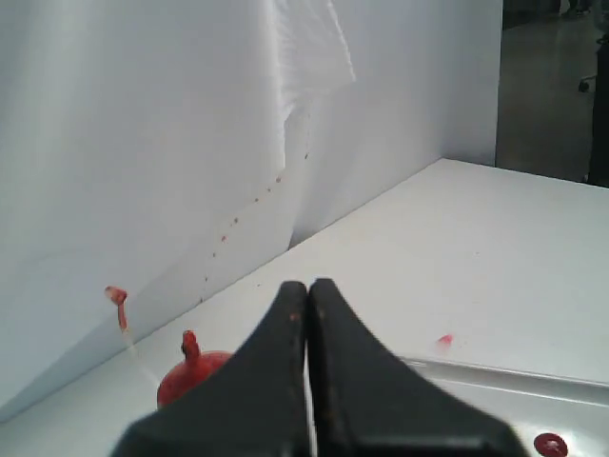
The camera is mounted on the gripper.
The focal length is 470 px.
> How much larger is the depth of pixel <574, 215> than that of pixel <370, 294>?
11.1 centimetres
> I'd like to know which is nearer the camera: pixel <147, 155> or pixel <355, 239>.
pixel <147, 155>
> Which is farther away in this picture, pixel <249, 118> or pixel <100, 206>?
pixel <249, 118>
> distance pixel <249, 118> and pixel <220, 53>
8.4 centimetres
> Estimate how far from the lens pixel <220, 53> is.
53.3 centimetres
